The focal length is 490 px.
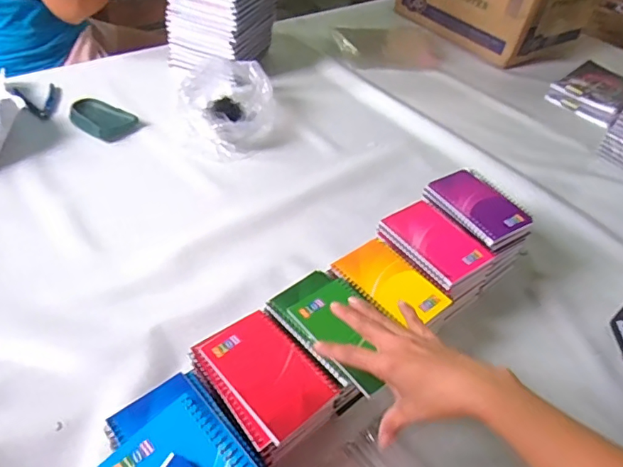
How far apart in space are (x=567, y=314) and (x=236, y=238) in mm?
479

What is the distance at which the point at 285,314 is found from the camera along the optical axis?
54.4 centimetres

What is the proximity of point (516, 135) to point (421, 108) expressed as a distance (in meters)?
0.194

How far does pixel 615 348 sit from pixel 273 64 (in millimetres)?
839

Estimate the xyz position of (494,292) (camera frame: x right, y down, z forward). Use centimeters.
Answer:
(26.1, 8.4, 69.8)

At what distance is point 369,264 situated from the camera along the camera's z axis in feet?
1.989

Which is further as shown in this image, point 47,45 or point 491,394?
point 47,45

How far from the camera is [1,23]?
100.9 centimetres

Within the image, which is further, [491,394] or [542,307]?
[542,307]

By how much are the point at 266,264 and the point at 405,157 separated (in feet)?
1.182

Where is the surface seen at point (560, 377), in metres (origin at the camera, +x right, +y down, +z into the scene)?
(0.306, 0.177, 0.604)

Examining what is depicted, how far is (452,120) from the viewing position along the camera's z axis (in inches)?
38.56

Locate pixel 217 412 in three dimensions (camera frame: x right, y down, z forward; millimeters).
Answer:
(-90, 172, 470)

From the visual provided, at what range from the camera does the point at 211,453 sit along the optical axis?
0.353 metres

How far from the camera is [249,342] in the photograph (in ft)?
1.717

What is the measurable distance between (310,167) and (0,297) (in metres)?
0.509

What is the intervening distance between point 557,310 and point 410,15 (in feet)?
3.075

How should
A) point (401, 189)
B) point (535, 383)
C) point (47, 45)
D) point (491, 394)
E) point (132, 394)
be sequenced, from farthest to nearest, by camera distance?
point (47, 45) > point (401, 189) > point (535, 383) > point (132, 394) > point (491, 394)

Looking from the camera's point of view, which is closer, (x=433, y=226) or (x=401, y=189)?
(x=433, y=226)

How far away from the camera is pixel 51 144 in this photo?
815mm

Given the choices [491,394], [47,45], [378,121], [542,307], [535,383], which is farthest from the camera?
[47,45]

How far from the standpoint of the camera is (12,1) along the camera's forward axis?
38.78 inches

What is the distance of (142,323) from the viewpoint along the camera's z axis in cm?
59.1
